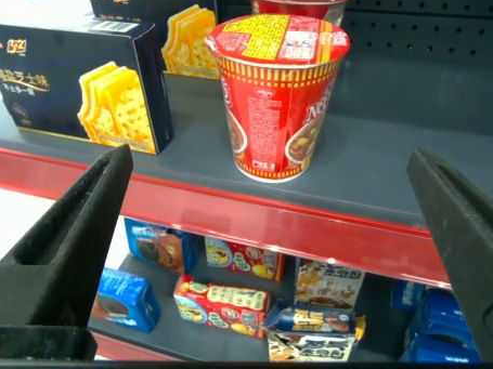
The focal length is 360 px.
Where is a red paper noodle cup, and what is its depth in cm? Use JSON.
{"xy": [276, 93], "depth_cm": 21.2}
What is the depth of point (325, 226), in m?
0.250
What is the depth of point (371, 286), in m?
0.625
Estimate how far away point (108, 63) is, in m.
0.253
